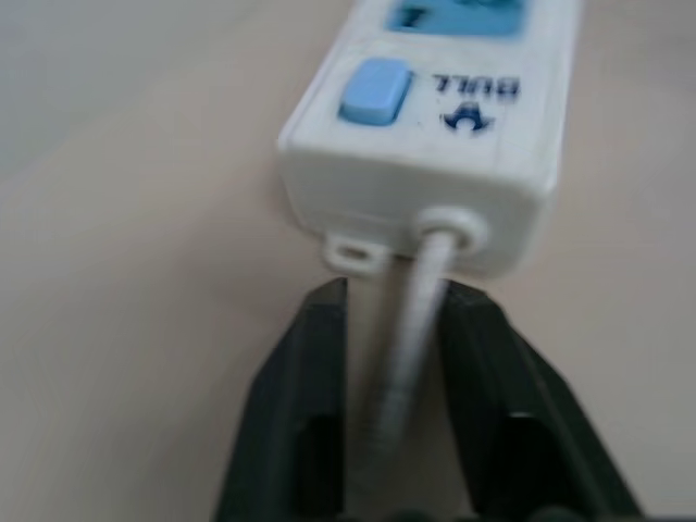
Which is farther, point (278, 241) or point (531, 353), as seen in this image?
point (278, 241)

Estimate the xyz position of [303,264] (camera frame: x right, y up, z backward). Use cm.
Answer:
(-1.2, -0.1, -11.4)

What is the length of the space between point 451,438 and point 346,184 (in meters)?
0.056

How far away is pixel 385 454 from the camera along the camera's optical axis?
77mm

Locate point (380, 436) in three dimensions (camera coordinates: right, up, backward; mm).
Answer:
(6, -32, -78)

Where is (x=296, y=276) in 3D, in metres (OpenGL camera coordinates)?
(-0.014, -0.004, -0.112)

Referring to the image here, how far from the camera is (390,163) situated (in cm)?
8.6

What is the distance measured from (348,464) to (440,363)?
0.029 m

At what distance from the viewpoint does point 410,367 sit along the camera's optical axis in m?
0.082

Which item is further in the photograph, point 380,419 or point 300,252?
point 300,252

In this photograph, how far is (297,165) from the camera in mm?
96

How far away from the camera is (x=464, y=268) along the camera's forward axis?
0.102m

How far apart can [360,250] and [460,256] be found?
24 mm

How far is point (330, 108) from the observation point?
9.5cm

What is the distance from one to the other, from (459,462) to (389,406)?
1.6 centimetres

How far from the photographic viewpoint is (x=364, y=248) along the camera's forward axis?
0.106 metres

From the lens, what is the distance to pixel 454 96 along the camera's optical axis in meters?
0.092

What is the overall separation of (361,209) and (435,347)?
3.5cm

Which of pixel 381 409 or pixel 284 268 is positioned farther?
pixel 284 268

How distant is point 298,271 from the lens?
0.371ft

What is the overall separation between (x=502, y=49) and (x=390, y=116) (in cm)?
3.5
